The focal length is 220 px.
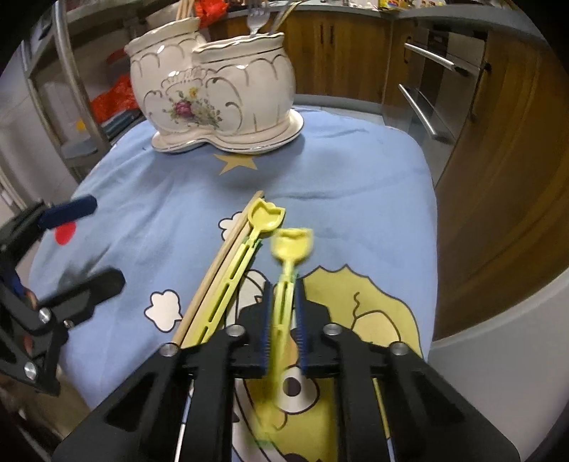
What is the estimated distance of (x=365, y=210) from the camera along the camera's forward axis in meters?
0.159

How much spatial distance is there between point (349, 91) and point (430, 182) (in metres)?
1.419

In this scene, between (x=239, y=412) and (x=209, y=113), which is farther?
(x=209, y=113)

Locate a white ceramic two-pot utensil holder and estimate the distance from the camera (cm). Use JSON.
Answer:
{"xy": [217, 92], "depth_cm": 13.9}

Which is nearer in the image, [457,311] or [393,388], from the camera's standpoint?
[393,388]

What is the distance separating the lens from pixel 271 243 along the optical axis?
148 mm

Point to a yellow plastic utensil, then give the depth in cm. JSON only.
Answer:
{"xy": [245, 249], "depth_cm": 14.2}

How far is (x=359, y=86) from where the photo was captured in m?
1.163

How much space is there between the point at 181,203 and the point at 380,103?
1.568 m

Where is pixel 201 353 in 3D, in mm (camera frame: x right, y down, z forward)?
(-29, 42, 65)

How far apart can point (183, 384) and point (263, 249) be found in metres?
0.100

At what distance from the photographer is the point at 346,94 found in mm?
1244

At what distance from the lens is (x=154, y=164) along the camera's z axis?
0.217 meters

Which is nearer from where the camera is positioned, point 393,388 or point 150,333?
point 393,388

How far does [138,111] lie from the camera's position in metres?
0.470

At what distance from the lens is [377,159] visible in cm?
19.5

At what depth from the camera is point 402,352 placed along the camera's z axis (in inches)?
2.44

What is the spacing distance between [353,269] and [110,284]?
0.457ft

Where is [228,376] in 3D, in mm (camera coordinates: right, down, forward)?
(-18, 46, 59)
